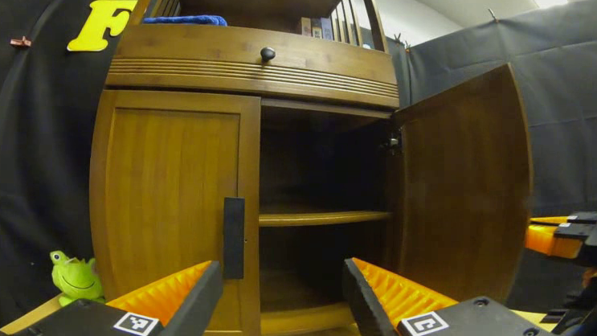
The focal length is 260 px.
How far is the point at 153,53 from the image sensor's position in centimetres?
36.0

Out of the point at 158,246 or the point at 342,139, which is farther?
the point at 342,139

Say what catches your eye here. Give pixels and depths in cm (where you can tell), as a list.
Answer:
- wooden shoe cabinet (251,67): 41.3 cm
- green frog toy (75,276)
- shelf (324,217): 45.2 cm
- black vertical handle (233,237): 36.6 cm
- blue cloth (185,19): 42.1 cm

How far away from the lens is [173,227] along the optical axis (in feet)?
1.21

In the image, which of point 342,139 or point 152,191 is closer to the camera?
point 152,191

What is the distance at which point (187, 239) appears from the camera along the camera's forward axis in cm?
37.6

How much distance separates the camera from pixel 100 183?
322 mm

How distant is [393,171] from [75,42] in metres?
1.18

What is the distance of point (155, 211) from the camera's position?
360 mm

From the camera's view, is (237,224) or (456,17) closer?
(237,224)

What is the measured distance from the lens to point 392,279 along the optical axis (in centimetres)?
12.2

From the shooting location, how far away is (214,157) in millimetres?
393

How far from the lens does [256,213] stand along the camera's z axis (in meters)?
0.41

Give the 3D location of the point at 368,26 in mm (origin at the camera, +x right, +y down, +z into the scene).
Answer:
(387, -835, 1129)

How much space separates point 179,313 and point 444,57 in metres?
1.56

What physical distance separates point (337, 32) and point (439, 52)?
80.2 cm

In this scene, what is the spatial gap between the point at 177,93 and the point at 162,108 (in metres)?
0.04

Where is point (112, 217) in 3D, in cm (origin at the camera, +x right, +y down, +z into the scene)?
(-29.5, 10.1, 33.0)
